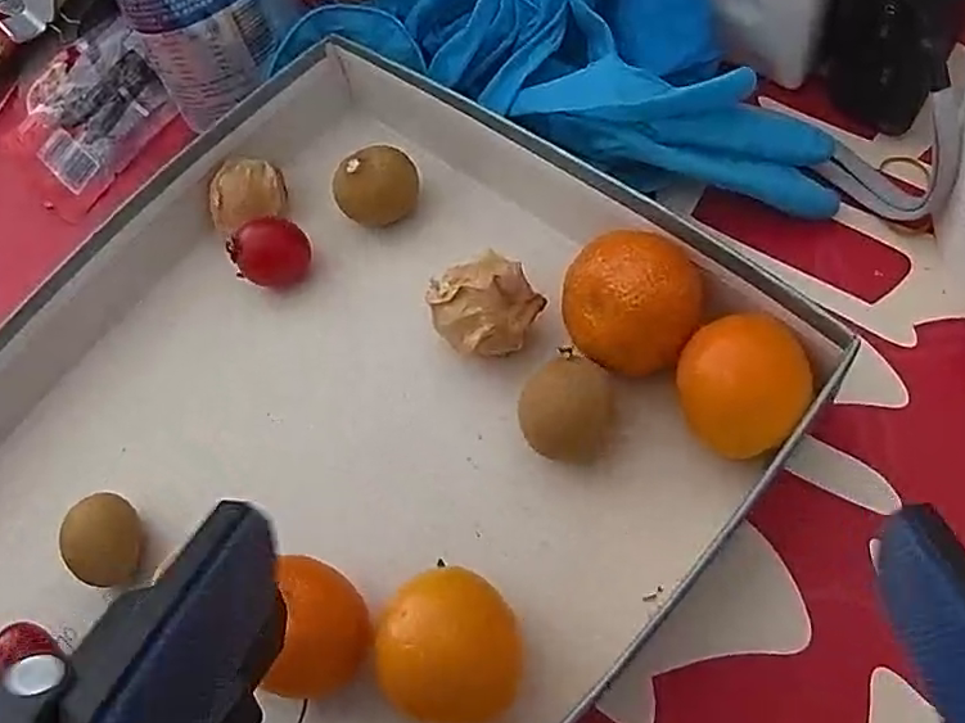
Operator: Which side of the image, left or right, is nearer to the shallow grey tray @ <805, 424>?
a: left
b: right
Robot: b
Operator: In a 1x2 grid whose cells are indexed by decreasing x, which cell contains the shallow grey tray @ <805, 424>, column 0 or column 1?
a: column 0
b: column 1
Robot: a
